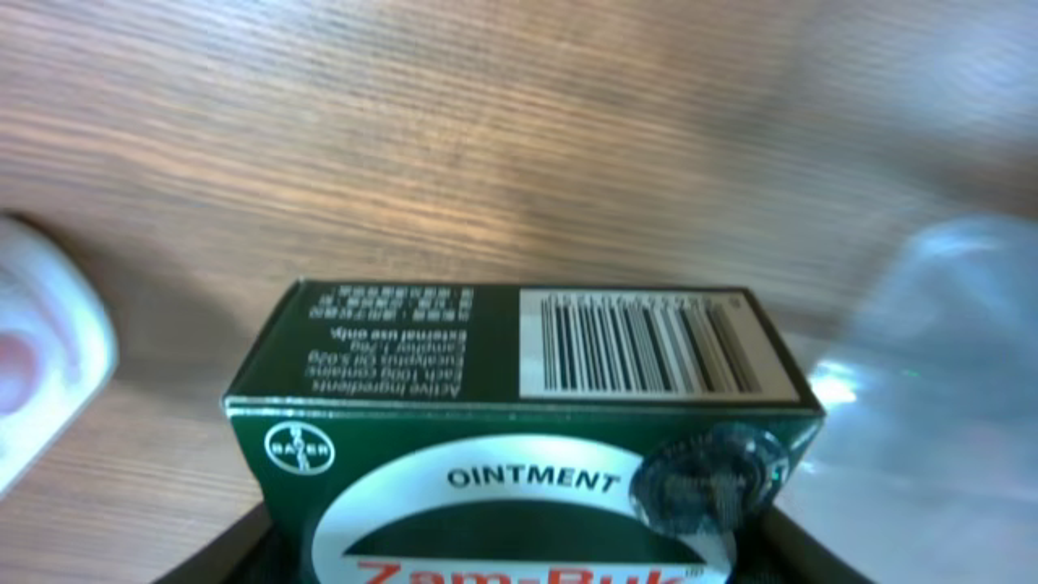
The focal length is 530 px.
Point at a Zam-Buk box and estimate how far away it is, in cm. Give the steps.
Location: (506, 435)
Endpoints: (235, 430), (807, 441)
Apparent size = √((807 − 235)² + (441 − 430)²) = 572 px
Actual size ≈ 6.2 cm
Depth = focal length × actual size ÷ apparent size = 530 × 6.2 ÷ 572 = 5.7 cm
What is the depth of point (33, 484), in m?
0.205
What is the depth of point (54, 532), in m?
0.222
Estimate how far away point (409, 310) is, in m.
0.068
